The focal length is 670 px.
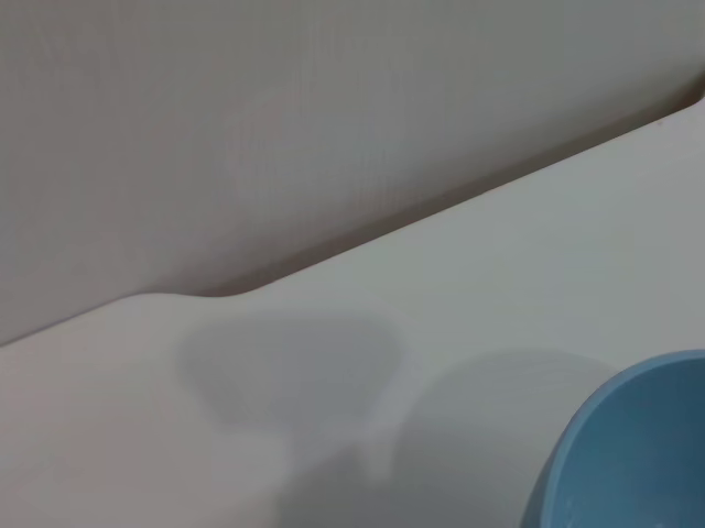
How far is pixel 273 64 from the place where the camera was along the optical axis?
10.37 inches

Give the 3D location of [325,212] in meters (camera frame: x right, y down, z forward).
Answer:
(-0.011, -0.030, 0.369)

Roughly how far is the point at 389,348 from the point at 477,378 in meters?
0.045

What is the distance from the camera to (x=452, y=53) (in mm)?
308

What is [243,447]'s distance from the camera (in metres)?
0.310

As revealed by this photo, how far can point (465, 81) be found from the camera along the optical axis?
1.086ft

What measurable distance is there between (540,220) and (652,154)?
88mm

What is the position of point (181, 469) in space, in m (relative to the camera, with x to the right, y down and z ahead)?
(-0.074, 0.091, 0.304)

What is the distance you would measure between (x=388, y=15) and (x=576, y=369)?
0.190 meters

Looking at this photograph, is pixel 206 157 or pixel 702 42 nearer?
pixel 206 157

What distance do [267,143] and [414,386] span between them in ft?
0.445

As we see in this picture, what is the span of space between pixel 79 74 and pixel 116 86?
0.014m

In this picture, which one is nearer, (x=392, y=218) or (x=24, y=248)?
(x=24, y=248)

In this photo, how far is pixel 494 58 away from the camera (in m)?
0.326

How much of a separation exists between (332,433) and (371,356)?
1.71 inches

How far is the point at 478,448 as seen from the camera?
31.2 centimetres

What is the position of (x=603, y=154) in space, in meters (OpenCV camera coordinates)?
(0.154, -0.067, 0.405)

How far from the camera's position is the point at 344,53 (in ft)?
0.905

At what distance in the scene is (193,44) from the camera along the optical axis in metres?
0.239

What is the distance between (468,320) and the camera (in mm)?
346
